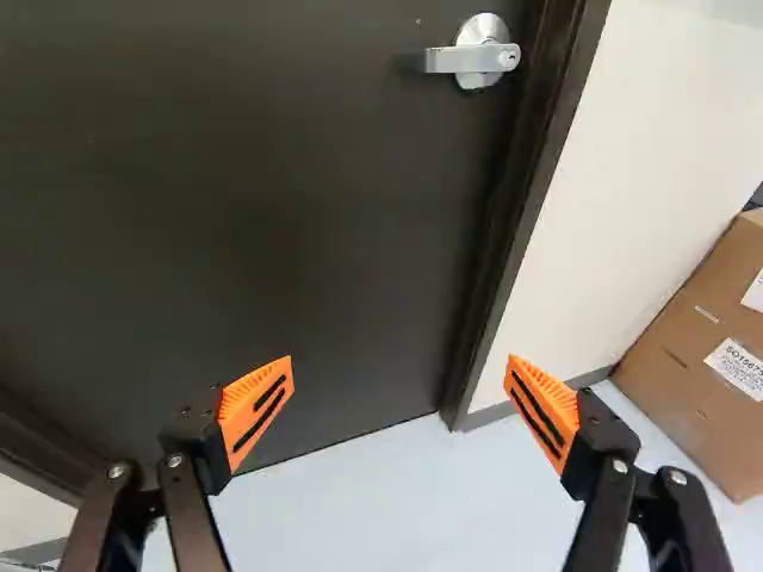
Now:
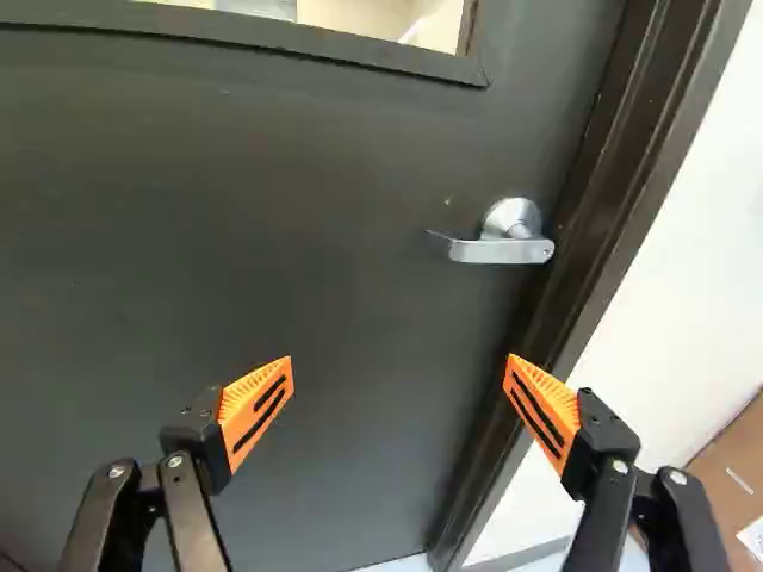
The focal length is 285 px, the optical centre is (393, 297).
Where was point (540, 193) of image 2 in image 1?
[507, 8]
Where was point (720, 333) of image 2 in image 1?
[683, 159]
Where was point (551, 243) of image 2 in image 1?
[517, 48]
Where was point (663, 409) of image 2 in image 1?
[632, 248]
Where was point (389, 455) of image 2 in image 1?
[394, 314]
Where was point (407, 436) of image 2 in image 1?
[407, 294]
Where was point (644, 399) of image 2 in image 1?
[614, 236]
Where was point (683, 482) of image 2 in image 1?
on the gripper
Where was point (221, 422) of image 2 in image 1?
on the gripper
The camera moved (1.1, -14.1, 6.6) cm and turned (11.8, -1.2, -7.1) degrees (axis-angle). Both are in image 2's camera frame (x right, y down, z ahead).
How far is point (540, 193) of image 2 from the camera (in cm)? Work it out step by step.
In image 1: (507, 8)
Lens distortion: too large to triangulate
Estimated depth: about 35.8 cm
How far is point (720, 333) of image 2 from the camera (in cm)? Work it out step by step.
In image 1: (683, 159)
Lens distortion: too large to triangulate
Estimated depth: about 48.3 cm
